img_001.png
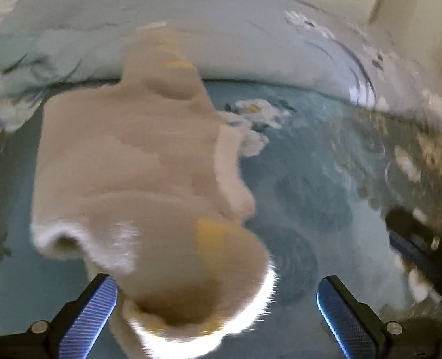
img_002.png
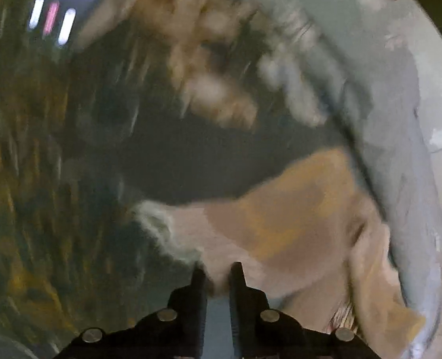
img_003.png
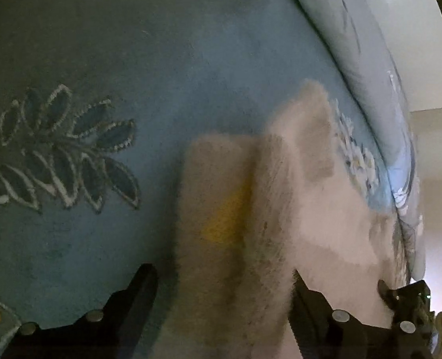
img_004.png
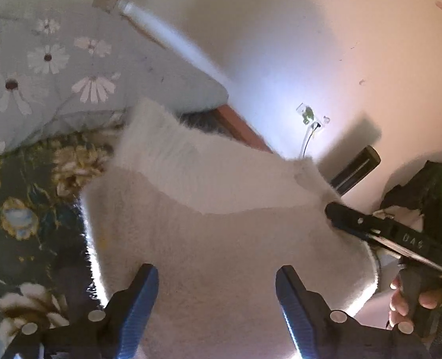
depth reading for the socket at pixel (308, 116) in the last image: 1.90m
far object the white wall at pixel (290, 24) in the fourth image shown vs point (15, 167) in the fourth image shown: The white wall at pixel (290, 24) in the fourth image shown
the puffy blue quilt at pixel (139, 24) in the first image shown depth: 0.52m
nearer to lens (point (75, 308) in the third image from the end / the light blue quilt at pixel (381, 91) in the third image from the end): Point (75, 308) in the third image from the end
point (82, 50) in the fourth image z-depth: 0.66m
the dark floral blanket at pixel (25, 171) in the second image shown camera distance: 0.13m
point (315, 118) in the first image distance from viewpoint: 0.43m
